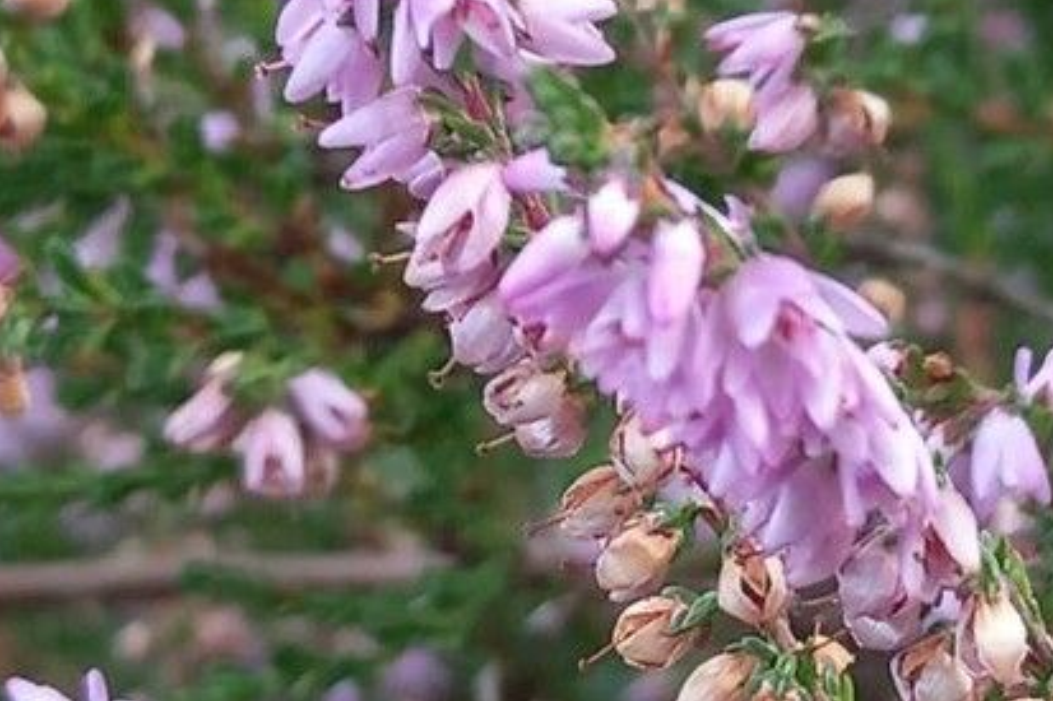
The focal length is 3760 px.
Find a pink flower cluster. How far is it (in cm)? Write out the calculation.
Position in the image: (750, 393)
Opposite edges: (562, 215), (954, 577)
Span in the image = √((954 - 562)² + (577 - 215)²) = 534 px
Real span ≈ 1.7 cm
Distance = focal length × real span / span in the image = 3760 × 1.7 / 534 = 12.0 cm
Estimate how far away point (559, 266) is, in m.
0.118
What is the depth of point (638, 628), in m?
0.134
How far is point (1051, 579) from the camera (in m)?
0.147
